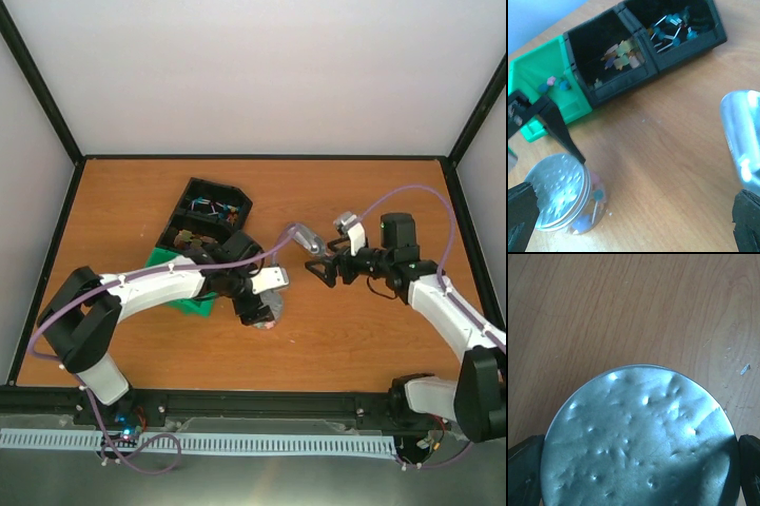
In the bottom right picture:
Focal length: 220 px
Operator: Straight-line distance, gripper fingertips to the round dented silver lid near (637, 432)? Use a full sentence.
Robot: From the end effector fingertips to the round dented silver lid near (637, 432) it is 1.1 centimeters.
